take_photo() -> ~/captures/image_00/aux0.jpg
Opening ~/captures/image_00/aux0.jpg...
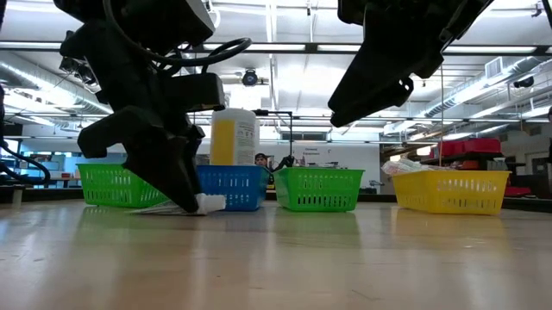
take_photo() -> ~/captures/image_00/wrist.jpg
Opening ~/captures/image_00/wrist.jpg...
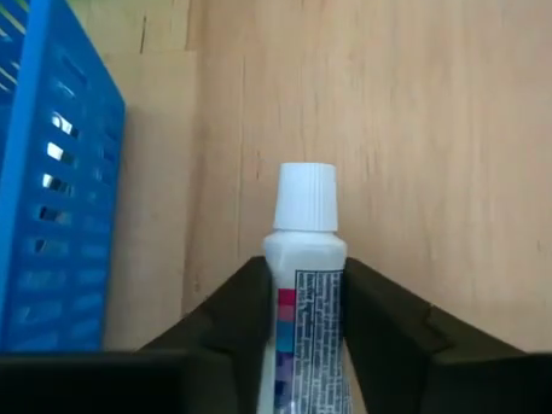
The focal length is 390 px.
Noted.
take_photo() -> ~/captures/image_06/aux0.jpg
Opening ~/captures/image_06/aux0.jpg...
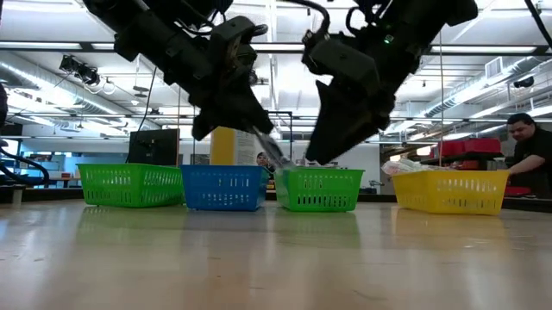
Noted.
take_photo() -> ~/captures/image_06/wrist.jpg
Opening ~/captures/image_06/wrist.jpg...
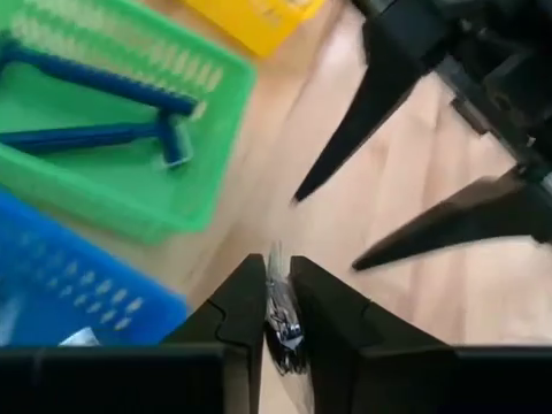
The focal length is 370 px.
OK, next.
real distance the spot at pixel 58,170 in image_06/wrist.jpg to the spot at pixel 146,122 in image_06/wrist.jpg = 0.085 m
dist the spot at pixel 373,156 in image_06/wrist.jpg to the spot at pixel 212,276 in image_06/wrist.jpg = 0.180 m
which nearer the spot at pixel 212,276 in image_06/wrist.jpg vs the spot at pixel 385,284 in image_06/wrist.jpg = the spot at pixel 212,276 in image_06/wrist.jpg
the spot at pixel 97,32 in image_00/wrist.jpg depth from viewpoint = 0.140 m
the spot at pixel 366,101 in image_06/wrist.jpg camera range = 0.154 m
